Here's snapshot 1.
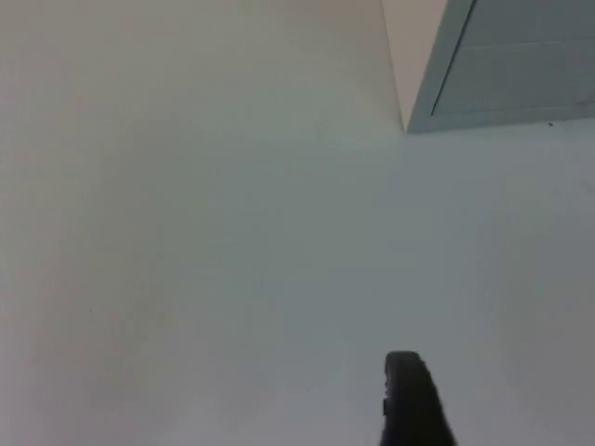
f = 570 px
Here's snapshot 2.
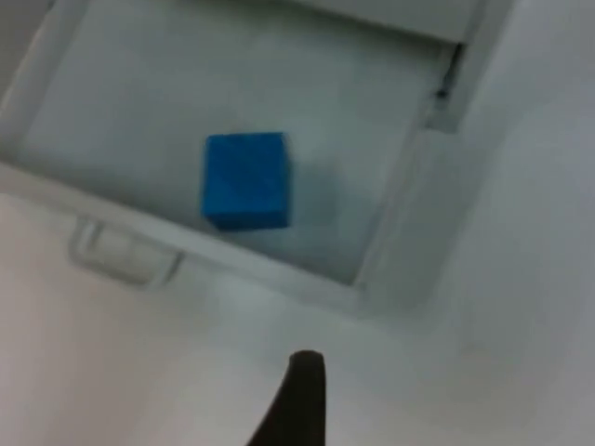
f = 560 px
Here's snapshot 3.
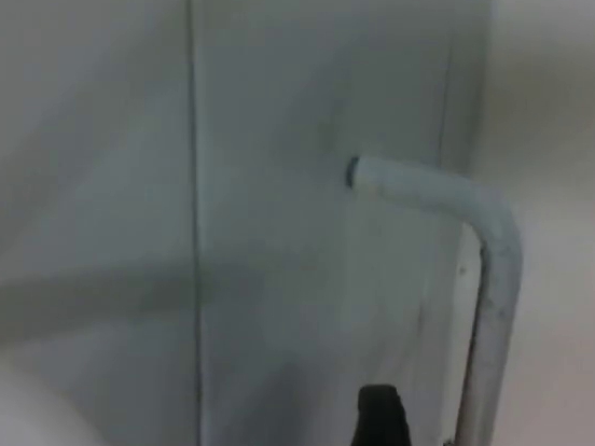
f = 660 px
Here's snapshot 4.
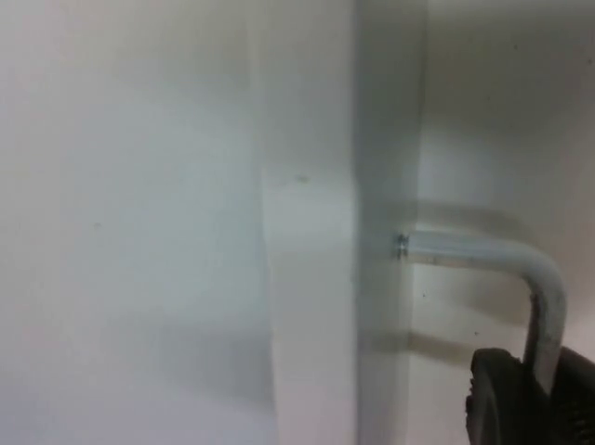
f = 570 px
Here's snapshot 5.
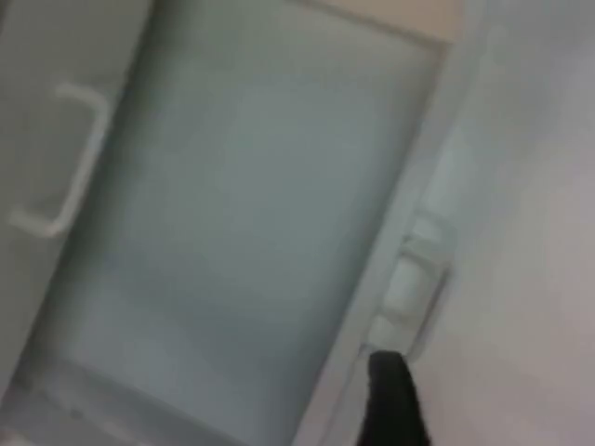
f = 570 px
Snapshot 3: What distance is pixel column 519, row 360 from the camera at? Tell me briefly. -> Its depth is about 6.5 inches.
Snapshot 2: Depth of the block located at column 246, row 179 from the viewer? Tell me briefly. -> Depth: 13.7 inches.
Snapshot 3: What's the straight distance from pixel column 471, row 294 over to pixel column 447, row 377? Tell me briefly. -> My estimate is 1.0 inches.
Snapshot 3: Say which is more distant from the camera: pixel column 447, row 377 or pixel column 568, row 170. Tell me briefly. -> It's pixel column 447, row 377.
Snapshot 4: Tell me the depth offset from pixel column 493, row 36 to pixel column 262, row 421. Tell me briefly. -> Roughly 2.5 inches farther from the camera.
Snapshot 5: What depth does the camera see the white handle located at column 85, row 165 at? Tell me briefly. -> Looks like 10.7 inches.
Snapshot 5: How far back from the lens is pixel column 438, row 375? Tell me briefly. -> 12.7 inches.
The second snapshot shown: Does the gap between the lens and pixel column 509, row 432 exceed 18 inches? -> No.
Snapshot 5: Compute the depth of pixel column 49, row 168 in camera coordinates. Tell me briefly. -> Approximately 10.6 inches.
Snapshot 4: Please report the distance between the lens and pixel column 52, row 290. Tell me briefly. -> About 7.2 inches.
